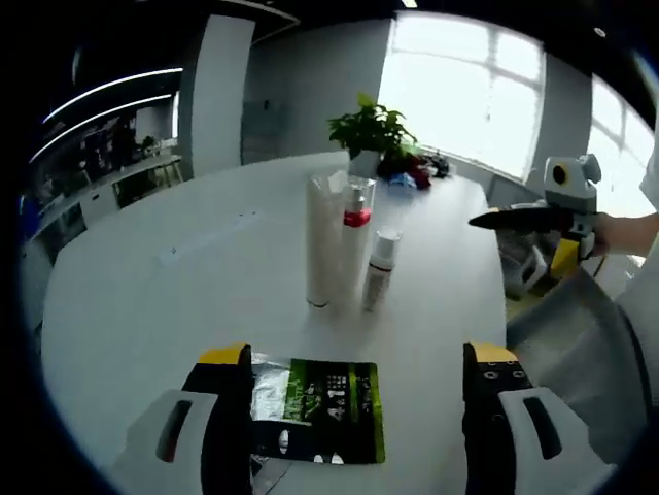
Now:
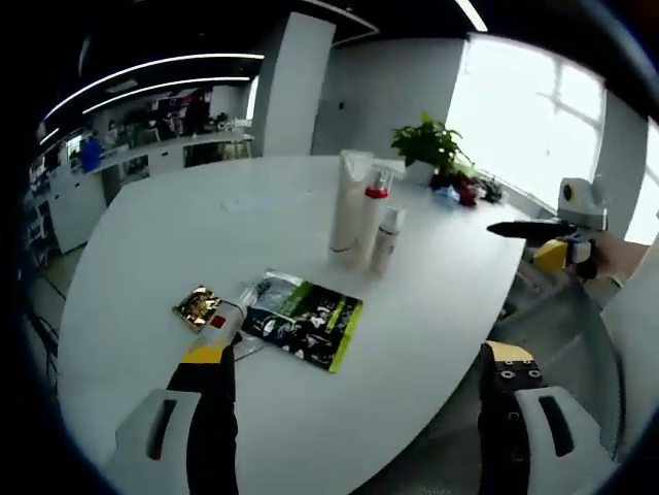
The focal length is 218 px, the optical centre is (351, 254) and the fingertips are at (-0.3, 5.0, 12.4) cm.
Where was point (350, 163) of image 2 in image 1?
[323, 186]
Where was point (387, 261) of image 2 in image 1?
[384, 297]
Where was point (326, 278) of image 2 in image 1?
[315, 344]
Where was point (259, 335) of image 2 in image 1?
[278, 455]
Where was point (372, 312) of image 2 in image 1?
[390, 372]
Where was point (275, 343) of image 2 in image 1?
[301, 459]
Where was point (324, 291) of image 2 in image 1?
[324, 365]
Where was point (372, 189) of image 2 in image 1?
[350, 212]
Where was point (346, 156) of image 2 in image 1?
[314, 177]
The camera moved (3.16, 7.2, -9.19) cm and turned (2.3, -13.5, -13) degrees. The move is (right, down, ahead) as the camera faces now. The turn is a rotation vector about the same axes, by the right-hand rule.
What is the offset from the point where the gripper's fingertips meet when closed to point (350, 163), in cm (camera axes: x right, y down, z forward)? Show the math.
Same point in image 1: (323, 186)
Lens distortion: small
Without the rotation = (323, 186) rotated by (-2.3, 13.5, 13) degrees = (389, 196)
Shift in x = 389 - 350 = 39 px
Pixels from centre = 389 - 351 = 38 px
Depth = (focal length * move right - pixels from centre * move ahead) / shift = (218 * 3.16 - 38 * (-9.19)) / 39 = (688.88 - (-349.22)) / 39 = 1038.1 / 39 = 26.6 cm
Right of the camera ≈ -0.1 cm
Down from the camera ≈ -11.8 cm
Offset = (right, down, depth) - fingertips = (-0.1, -11.8, 26.6) - (-0.3, 5.0, 12.4) = (0.2, -16.8, 14.2) cm
Between the fingers? no
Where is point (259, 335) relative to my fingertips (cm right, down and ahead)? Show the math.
Same point in image 1: (278, 455)
Lens distortion: too large to triangulate
Estimated depth ≈ 22.3 cm
Right of the camera ≈ -10.5 cm
Down from the camera ≈ 9.4 cm
Offset = (right, down, depth) - fingertips = (-10.5, 9.4, 22.3) - (-0.3, 5.0, 12.4) = (-10.2, 4.4, 9.9) cm
Between the fingers? no
